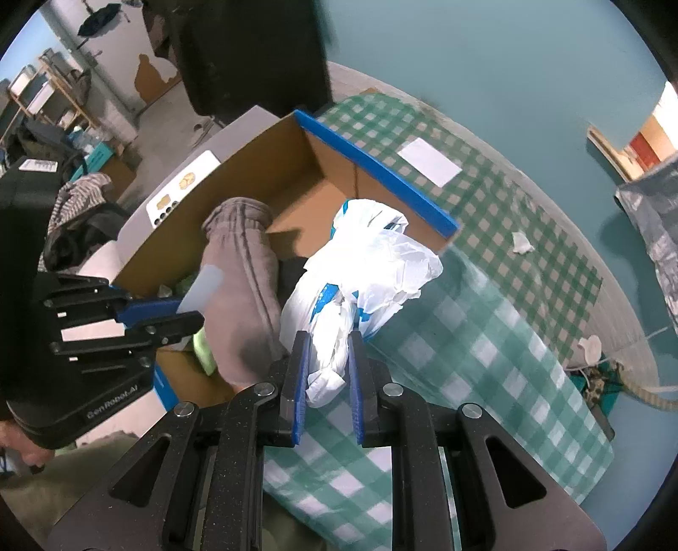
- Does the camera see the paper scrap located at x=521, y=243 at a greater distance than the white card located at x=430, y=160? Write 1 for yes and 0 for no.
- 0
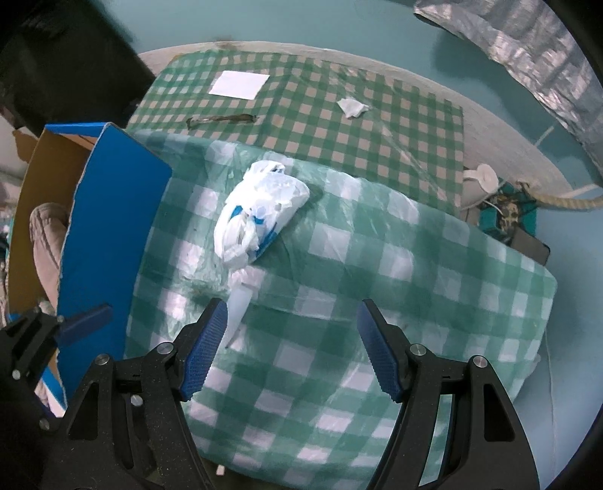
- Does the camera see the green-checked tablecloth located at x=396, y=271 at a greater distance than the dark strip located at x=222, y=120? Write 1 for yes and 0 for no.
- 0
